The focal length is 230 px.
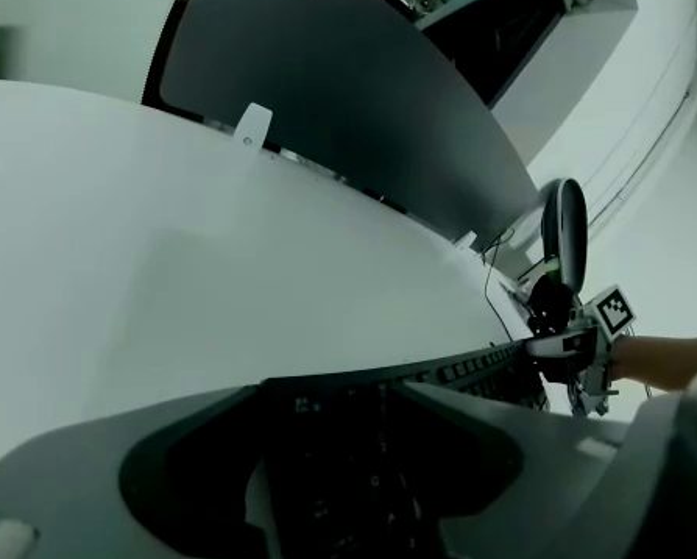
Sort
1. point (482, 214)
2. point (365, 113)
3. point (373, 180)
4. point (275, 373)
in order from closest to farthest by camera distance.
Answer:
point (275, 373) → point (365, 113) → point (373, 180) → point (482, 214)

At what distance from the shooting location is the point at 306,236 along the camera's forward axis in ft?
0.745

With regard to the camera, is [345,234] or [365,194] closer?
[345,234]

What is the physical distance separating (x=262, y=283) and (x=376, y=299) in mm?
113

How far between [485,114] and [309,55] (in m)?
0.308

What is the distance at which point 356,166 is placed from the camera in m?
0.364

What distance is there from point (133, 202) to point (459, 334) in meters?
0.361

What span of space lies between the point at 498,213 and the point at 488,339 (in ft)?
1.220

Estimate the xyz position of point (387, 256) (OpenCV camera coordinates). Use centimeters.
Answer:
(5.1, -2.9, 30.5)

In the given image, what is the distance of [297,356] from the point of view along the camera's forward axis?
139 mm

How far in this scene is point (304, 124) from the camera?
28.8 centimetres

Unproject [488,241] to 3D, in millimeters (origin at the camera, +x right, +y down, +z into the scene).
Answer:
(409, -108, 634)

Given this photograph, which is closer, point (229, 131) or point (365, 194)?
point (229, 131)

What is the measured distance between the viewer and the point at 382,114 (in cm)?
30.5

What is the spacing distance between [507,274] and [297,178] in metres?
1.177

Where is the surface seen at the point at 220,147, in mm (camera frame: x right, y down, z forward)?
(-159, -167, 246)

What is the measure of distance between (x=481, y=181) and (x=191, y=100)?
1.768 feet

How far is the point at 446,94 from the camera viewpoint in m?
0.295

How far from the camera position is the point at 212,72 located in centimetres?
19.9

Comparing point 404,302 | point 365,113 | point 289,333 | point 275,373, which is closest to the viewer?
point 275,373

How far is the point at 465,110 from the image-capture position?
12.60 inches

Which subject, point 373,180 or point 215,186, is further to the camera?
point 373,180

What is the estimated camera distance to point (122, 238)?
4.27 inches
